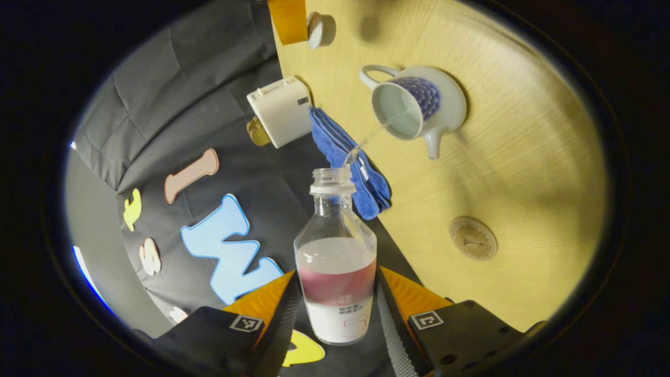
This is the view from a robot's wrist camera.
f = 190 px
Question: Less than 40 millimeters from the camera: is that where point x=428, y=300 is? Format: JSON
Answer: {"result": false}

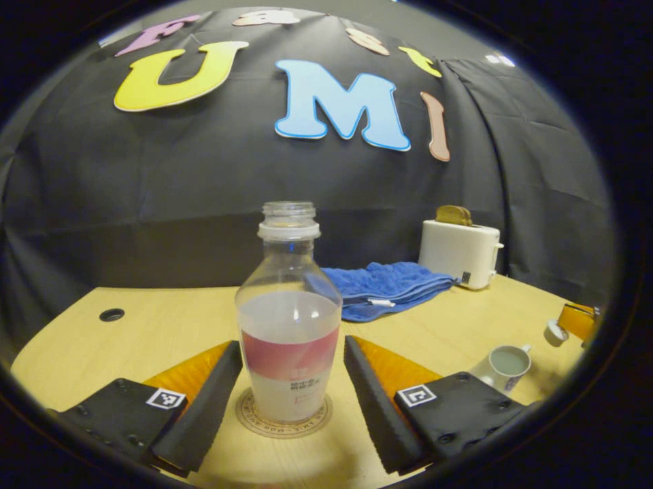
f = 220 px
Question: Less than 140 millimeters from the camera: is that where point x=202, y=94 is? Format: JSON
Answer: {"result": false}

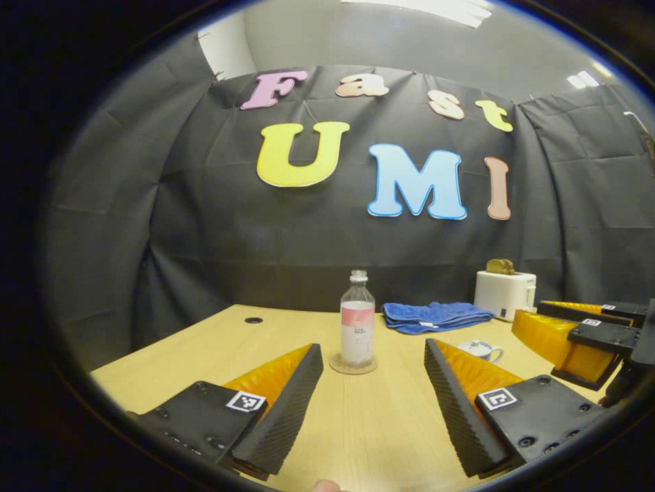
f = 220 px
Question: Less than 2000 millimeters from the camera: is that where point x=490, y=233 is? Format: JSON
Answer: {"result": true}

